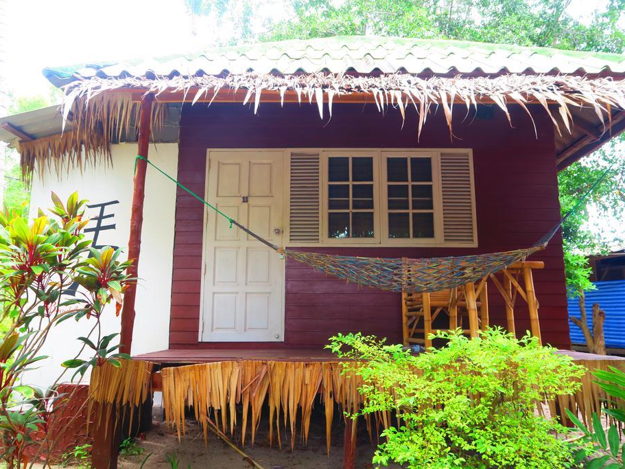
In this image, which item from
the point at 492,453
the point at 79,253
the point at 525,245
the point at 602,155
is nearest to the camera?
the point at 492,453

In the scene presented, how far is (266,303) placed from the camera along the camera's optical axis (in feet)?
11.9

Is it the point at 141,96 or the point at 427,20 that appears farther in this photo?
the point at 427,20

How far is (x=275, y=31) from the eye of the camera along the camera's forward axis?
36.5 feet

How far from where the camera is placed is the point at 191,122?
3.89 m

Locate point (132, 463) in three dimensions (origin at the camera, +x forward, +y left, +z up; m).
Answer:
(2.59, 1.07, -1.36)

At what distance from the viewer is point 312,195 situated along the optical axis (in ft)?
12.4

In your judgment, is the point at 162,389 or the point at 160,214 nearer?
the point at 162,389

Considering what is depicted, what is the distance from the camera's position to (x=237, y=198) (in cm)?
379

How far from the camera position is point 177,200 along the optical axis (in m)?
3.84

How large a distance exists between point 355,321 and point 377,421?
1.43 meters

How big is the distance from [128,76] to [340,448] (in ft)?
8.67

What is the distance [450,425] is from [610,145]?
867 centimetres

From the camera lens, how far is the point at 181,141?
153 inches

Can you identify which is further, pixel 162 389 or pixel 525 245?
pixel 525 245

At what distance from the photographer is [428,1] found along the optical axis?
32.7ft

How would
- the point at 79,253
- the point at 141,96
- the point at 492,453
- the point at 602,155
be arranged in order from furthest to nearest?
1. the point at 602,155
2. the point at 141,96
3. the point at 79,253
4. the point at 492,453

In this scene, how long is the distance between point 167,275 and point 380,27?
26.8ft

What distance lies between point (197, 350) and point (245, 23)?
11497 mm

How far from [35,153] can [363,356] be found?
3651 mm

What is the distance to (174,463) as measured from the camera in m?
2.44

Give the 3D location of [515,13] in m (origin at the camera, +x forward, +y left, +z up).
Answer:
(9.00, -4.27, 4.64)

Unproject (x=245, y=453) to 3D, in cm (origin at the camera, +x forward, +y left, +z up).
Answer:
(270, 41, -136)
